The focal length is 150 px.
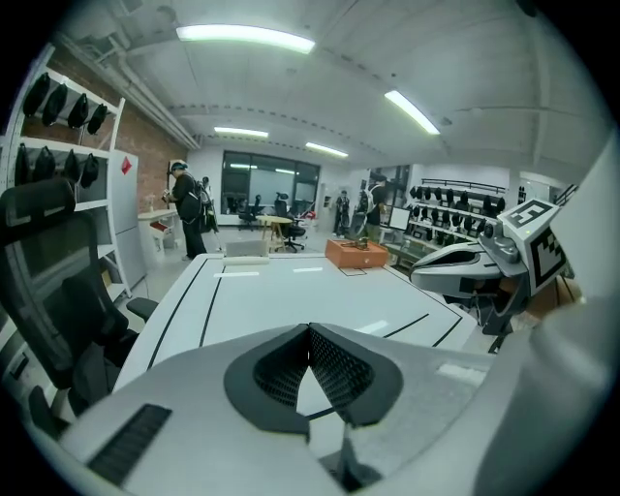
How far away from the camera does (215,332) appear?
213mm

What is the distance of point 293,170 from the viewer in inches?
191.09

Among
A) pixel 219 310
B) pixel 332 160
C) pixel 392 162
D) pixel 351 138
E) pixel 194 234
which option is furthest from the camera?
pixel 332 160

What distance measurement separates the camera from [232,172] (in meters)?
4.275

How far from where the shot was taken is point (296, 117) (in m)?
2.594

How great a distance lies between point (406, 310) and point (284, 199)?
9.554ft

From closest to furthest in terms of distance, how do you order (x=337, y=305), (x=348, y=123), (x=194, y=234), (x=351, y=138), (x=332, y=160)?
(x=337, y=305)
(x=194, y=234)
(x=348, y=123)
(x=351, y=138)
(x=332, y=160)

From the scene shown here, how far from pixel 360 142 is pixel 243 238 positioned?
412.7 cm

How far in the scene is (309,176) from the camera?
5071mm

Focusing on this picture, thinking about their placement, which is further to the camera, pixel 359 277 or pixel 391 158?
pixel 391 158

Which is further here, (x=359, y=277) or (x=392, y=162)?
(x=392, y=162)

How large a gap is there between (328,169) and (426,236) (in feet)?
13.511

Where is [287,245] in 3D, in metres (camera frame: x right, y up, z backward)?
(-0.481, 0.084, -3.177)

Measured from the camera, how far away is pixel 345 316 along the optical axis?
1.021 ft

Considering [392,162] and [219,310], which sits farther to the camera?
[392,162]

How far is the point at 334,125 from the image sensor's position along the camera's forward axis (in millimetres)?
2743

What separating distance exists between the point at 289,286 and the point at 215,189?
529.2 centimetres

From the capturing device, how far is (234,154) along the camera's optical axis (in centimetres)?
408.9

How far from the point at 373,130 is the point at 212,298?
397.4cm

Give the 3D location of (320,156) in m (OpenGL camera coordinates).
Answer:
(0.403, 3.425, -4.847)

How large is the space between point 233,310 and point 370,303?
1.101 feet

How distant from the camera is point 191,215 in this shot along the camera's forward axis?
1642 millimetres

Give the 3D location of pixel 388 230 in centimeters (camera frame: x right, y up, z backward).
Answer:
(167.9, 40.9, -285.0)
